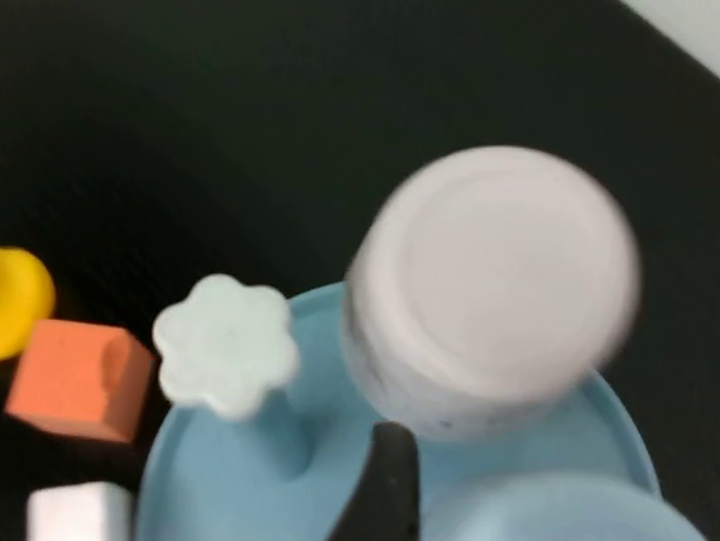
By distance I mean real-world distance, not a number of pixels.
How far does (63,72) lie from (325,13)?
5.42 inches

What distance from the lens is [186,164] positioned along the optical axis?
0.364 meters

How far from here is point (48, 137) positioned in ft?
1.226

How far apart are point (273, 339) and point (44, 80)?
10.19 inches

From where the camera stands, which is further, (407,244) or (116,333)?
(116,333)

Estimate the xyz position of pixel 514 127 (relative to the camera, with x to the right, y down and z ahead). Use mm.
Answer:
(74, -68, 368)

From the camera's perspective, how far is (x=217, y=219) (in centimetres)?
35.3

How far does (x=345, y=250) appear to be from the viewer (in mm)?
345

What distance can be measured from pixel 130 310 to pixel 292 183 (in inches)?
3.71

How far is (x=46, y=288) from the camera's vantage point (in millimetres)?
331

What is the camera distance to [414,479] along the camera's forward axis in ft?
0.317

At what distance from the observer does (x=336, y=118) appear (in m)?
0.373

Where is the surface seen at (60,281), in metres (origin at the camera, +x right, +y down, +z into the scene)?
(-0.136, 0.005, 0.343)

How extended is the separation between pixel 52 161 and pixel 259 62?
0.113 m

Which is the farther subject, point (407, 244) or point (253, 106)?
point (253, 106)

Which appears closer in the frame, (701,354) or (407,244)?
(407,244)

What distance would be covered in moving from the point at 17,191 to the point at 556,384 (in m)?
0.280

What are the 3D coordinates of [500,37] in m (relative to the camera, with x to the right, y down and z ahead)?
(0.071, -0.118, 0.389)

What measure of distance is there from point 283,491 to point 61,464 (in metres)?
0.094

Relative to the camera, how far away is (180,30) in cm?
39.6

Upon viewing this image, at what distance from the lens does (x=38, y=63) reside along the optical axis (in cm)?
39.1
